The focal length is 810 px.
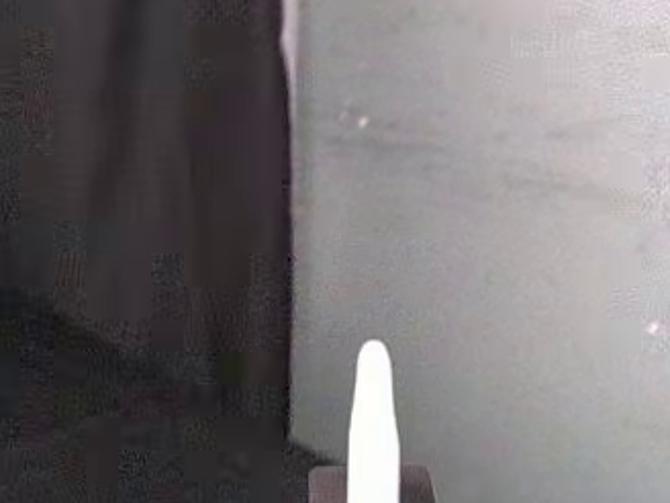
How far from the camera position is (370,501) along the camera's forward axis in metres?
0.149

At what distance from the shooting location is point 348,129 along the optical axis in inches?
34.00

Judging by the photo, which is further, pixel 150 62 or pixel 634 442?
pixel 150 62

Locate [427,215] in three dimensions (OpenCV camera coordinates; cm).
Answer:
(9.4, -3.7, 81.8)

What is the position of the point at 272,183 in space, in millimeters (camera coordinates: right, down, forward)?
(-69, -76, 885)

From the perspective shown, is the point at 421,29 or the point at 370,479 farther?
the point at 421,29

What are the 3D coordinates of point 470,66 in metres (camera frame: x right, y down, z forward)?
(0.128, -0.175, 0.752)

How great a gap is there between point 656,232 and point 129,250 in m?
0.538

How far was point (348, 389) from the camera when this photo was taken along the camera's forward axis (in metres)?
0.936

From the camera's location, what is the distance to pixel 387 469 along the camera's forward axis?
0.151 metres

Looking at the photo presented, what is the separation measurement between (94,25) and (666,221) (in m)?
0.573

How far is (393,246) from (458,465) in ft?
0.776

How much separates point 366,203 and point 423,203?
0.074 m

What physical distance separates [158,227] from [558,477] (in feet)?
1.593

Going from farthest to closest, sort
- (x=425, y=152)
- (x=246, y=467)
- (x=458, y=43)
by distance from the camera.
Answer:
1. (x=425, y=152)
2. (x=458, y=43)
3. (x=246, y=467)

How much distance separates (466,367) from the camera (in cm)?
82.6

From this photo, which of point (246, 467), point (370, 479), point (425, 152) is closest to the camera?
point (370, 479)

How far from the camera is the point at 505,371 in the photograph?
79.7cm

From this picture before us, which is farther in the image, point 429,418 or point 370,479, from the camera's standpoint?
point 429,418

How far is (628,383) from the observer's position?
2.360 feet

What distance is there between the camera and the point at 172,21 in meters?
0.829

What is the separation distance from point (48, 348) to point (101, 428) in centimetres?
15.9

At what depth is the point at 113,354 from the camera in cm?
69.8
